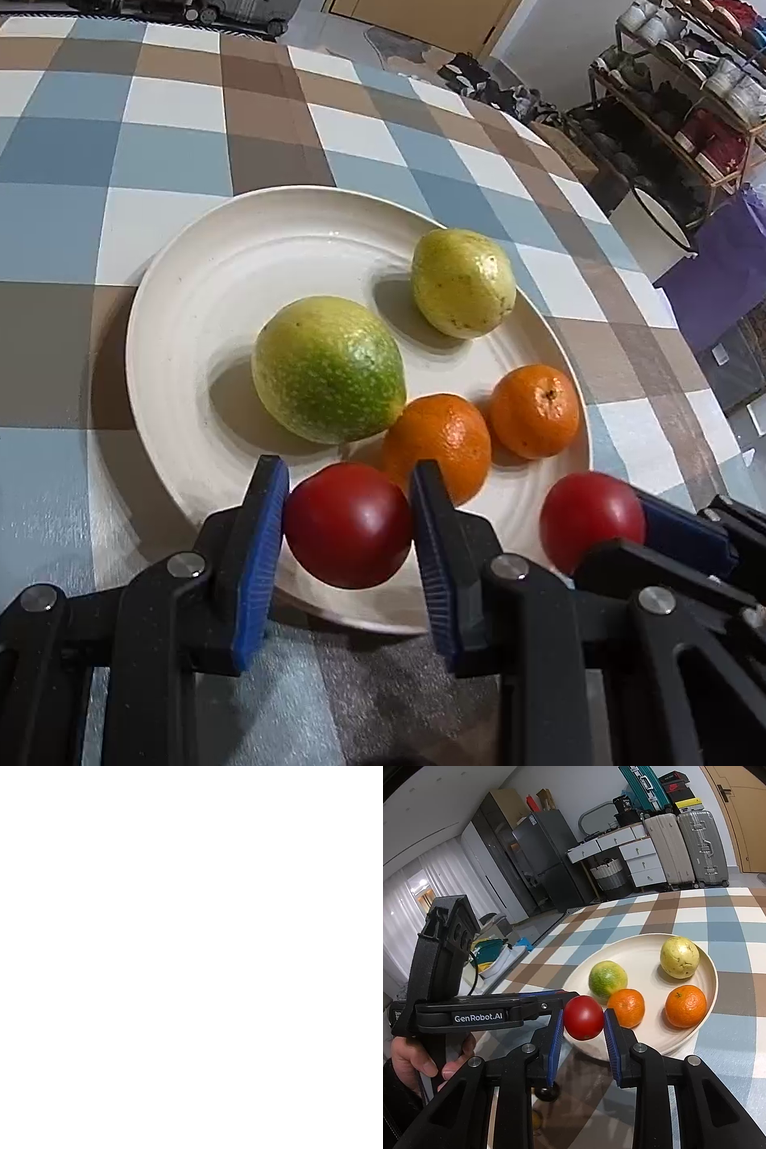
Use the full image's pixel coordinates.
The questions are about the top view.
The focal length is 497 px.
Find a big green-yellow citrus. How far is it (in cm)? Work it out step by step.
Pixel: (328, 381)
Edges: (308, 296), (347, 444)
Size in the image = sqrt((347 - 308)^2 + (444 - 296)^2) = 153 px
Actual size: about 4.9 cm
Depth = focal length * actual size / size in the image = 497 * 4.9 / 153 = 15.9 cm
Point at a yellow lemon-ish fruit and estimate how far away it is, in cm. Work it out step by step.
Pixel: (463, 283)
Edges: (461, 340), (466, 230)
Size in the image = sqrt((466 - 461)^2 + (340 - 230)^2) = 110 px
Actual size: about 5.0 cm
Depth = focal length * actual size / size in the image = 497 * 5.0 / 110 = 22.6 cm
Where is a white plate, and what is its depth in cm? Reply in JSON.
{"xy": [193, 323], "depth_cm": 18.2}
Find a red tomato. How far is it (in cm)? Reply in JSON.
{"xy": [348, 524], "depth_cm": 10.8}
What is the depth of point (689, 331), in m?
1.21
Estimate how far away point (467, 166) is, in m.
0.38
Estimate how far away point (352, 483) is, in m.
0.11
